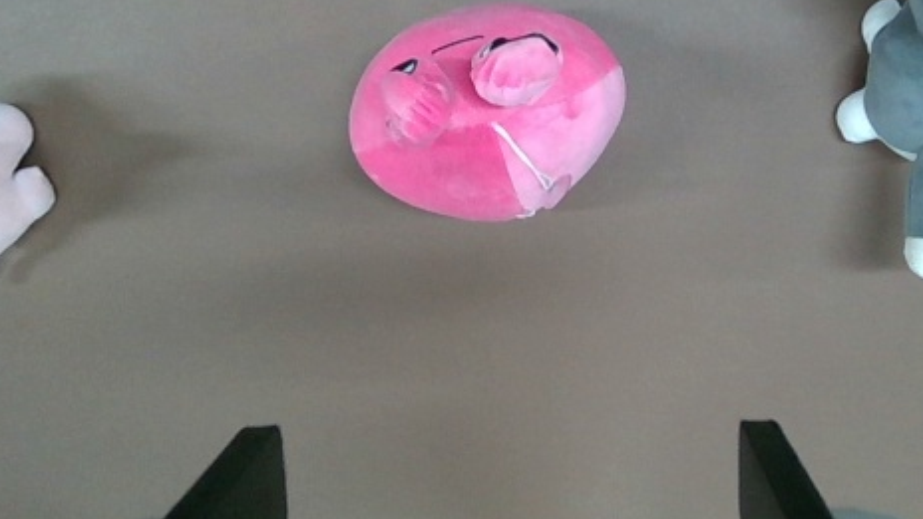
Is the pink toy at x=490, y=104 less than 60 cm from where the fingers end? Yes
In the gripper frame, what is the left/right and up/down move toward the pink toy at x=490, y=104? 2.9 cm left / 5.6 cm up
